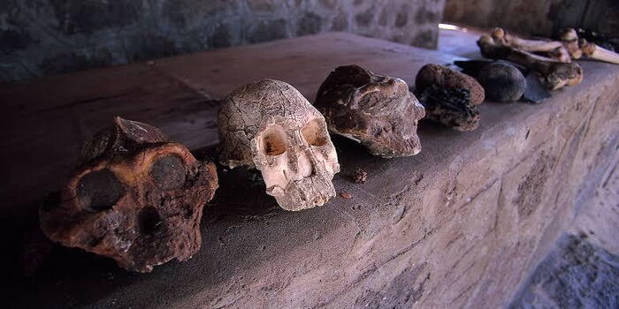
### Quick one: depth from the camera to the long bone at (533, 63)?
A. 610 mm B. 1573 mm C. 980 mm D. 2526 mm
C

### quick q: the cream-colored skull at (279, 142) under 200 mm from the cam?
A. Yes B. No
B

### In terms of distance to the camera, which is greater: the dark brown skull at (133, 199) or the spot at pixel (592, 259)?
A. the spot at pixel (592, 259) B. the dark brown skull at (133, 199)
A

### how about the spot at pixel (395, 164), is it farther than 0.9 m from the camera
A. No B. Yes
A

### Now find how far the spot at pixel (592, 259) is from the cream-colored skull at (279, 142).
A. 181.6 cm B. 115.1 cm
B

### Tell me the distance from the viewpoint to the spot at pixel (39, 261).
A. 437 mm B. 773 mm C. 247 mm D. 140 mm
A

